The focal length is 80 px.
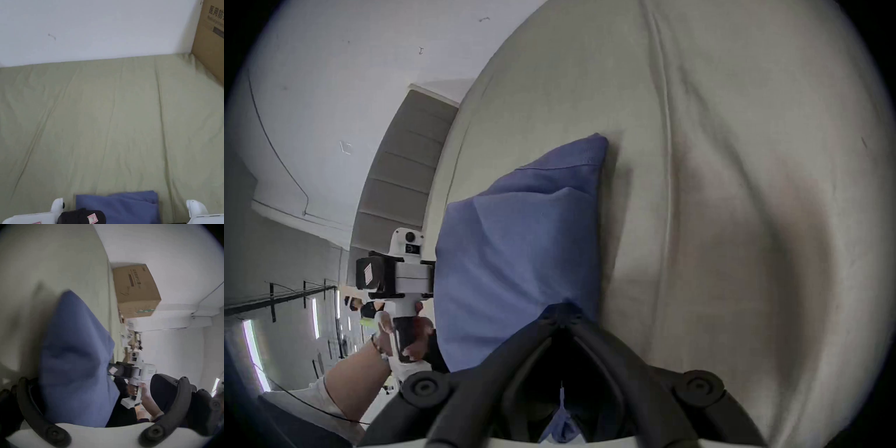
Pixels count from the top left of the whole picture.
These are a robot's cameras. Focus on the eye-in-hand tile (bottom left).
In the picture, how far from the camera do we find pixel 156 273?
0.93 meters

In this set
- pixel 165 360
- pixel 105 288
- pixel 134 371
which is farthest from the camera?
pixel 165 360

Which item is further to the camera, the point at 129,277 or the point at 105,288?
the point at 129,277

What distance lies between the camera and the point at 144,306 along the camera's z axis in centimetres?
89.8

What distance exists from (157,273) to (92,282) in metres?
1.36

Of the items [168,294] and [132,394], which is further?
[168,294]

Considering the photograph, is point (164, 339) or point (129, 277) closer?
point (129, 277)

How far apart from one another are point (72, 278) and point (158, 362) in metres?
3.14

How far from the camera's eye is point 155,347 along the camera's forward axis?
2612mm

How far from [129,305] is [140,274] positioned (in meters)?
0.47

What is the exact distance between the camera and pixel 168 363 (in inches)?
97.03

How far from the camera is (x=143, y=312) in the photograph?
3.532 feet

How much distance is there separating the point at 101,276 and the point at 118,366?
37.4cm

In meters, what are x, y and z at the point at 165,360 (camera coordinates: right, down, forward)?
(1.905, 0.868, 2.497)

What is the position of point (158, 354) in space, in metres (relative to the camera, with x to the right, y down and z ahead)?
(1.623, 0.625, 2.569)

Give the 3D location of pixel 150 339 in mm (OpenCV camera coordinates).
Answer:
(1311, 110, 2659)

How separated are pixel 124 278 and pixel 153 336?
229.0cm

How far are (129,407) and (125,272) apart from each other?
4.194ft

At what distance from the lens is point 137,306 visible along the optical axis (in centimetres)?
91.9

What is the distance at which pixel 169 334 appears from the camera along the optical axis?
8.299ft

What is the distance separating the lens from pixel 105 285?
35.9 centimetres

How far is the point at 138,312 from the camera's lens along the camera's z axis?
1093 millimetres

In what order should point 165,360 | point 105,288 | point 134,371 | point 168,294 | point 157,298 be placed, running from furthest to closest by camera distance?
point 165,360 → point 168,294 → point 157,298 → point 105,288 → point 134,371
